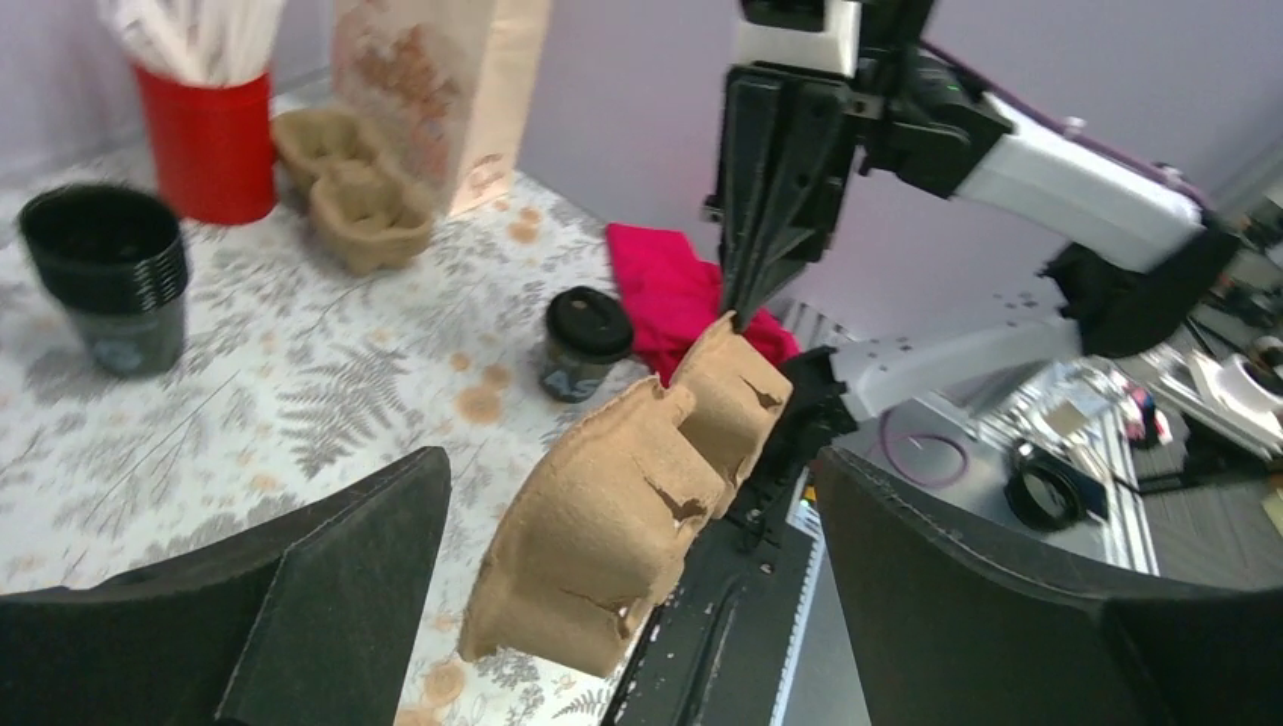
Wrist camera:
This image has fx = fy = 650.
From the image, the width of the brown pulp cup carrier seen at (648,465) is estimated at 5 cm.
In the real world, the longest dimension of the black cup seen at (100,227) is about 15 cm.
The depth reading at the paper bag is 67 cm.
